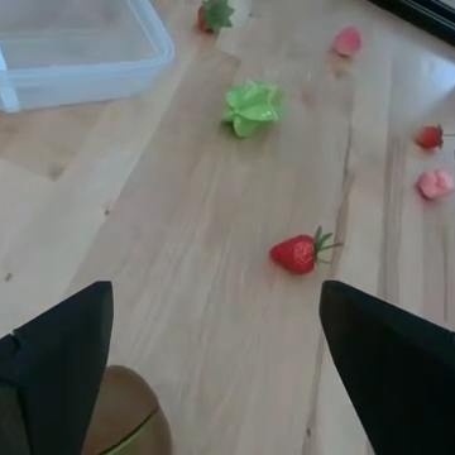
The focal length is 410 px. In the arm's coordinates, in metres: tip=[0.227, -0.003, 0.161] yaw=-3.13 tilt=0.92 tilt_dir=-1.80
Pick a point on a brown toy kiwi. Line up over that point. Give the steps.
Brown toy kiwi: at (128, 430)
Going straight down, the gripper lands at: (127, 389)
Gap right in the picture ≈ 0.002 m
Gap up in the picture ≈ -0.021 m
Picture right, in the arm's axes = (cos(yaw), sin(yaw)) = (cos(-3.13), sin(-3.13)) = (-1.000, -0.012)
Picture up, in the arm's axes = (-sin(yaw), cos(yaw)) = (0.012, -1.000)
Move = gap right × picture right + gap up × picture up = 0.002 × (-1.000, -0.012) + (-0.021) × (0.012, -1.000) = (-0.002, 0.021) m
New position = tip + move = (0.227, -0.003) + (-0.002, 0.021) = (0.225, 0.018) m
Distance to move = √((-0.002)² + 0.021²) = 0.021 m
Lined up already (within 0.02 m)? 0.021 ≥ 0.02, so no
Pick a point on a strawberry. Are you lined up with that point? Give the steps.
Strawberry: at (295, 253)
Going straight down, the gripper lands at: (127, 389)
Gap right in the picture ≈ 0.126 m
Gap up in the picture ≈ 0.110 m
Picture right, in the arm's axes = (cos(yaw), sin(yaw)) = (cos(-3.13), sin(-3.13)) = (-1.000, -0.012)
Picture up, in the arm's axes = (-sin(yaw), cos(yaw)) = (0.012, -1.000)
Move = gap right × picture right + gap up × picture up = 0.126 × (-1.000, -0.012) + 0.110 × (0.012, -1.000) = (-0.125, -0.112) m
New position = tip + move = (0.227, -0.003) + (-0.125, -0.112) = (0.102, -0.115) m
Distance to move = √((-0.125)² + (-0.112)²) = 0.168 m
Lined up (within 0.02 m)? 0.168 ≥ 0.02, so no
